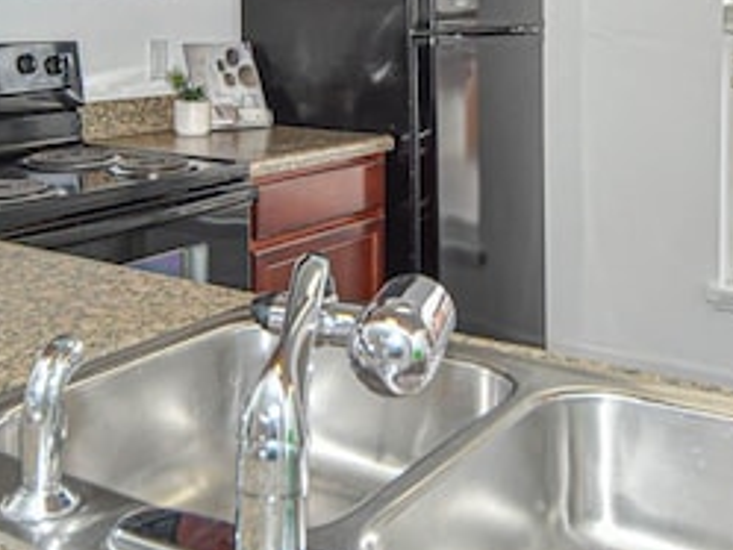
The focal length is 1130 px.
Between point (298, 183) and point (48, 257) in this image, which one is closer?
point (48, 257)

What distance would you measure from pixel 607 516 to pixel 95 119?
218 centimetres

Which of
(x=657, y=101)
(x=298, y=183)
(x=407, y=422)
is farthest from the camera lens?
(x=657, y=101)

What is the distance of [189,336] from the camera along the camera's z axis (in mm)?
1162

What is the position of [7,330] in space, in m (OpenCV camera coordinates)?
(-0.37, 0.06, 1.18)

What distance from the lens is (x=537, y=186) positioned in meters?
3.60

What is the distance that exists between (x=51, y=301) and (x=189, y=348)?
235 mm

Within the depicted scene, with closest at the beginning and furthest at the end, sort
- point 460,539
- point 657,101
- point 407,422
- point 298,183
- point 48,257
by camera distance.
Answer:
1. point 460,539
2. point 407,422
3. point 48,257
4. point 298,183
5. point 657,101

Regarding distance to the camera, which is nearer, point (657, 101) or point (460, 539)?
point (460, 539)

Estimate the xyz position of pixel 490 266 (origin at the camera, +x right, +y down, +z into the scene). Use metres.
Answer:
(0.36, -0.03, 3.33)

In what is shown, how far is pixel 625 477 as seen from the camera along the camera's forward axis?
3.45ft

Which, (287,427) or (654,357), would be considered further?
(654,357)

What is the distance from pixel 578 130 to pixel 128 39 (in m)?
1.49

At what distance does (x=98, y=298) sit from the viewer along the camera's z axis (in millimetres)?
1315

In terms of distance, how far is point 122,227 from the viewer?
2222 mm

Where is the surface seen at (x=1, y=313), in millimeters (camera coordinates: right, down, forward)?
(-401, 40, 1246)

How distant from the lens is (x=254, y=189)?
2.61m

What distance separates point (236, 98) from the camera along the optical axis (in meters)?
3.18

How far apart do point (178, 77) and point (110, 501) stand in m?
2.44

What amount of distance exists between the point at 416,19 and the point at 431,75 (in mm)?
155

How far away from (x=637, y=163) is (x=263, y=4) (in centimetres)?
127

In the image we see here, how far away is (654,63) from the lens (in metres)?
3.46

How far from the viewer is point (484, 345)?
46.5 inches
